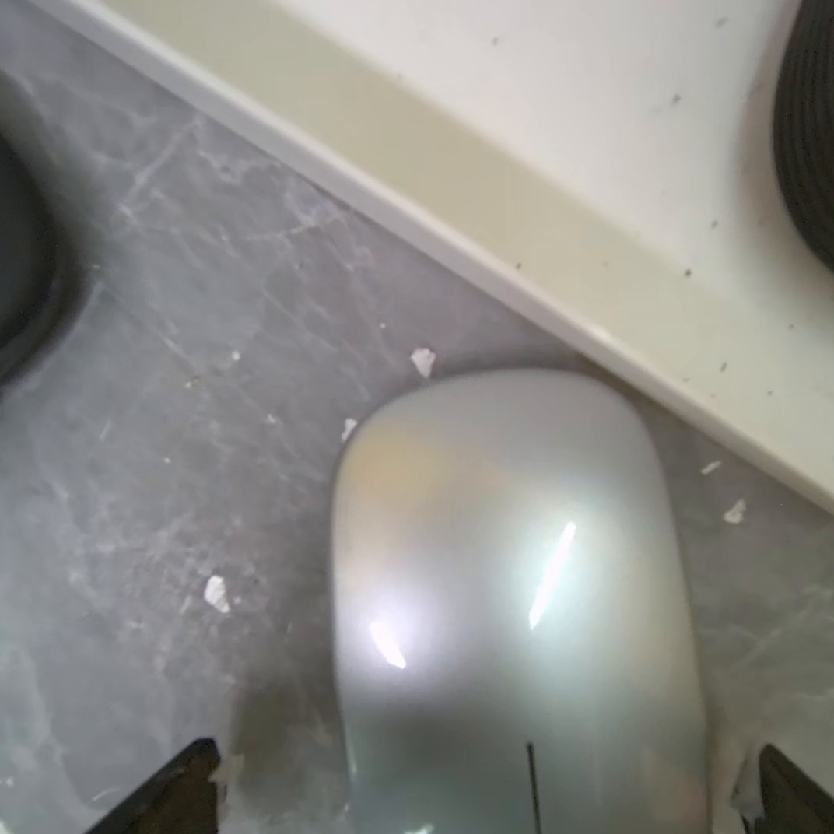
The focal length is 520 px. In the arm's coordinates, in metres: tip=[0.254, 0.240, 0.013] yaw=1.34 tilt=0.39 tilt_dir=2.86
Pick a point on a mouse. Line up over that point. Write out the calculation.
Mouse: at (520, 692)
Where the gripper would land: (466, 768)
Error right in the image ~ 0.008 m
Error up in the image ~ 0.018 m
Image right, in the arm's axes = (cos(yaw), sin(yaw)) = (cos(1.34), sin(1.34)) = (0.229, 0.973)
Image up, in the arm's axes = (-sin(yaw), cos(yaw)) = (-0.973, 0.229)
Move = error right * image right + error up * image up = 0.008 * (0.229, 0.973) + 0.018 * (-0.973, 0.229) = (-0.016, 0.012) m
Goal = tip + move = (0.254, 0.240) + (-0.016, 0.012) = (0.238, 0.252) m
Distance to move = sqrt((-0.016)**2 + 0.012**2) = 0.02000 m
Lined up before moving (within 0.02 m)? 0.02000 >= 0.02, so no
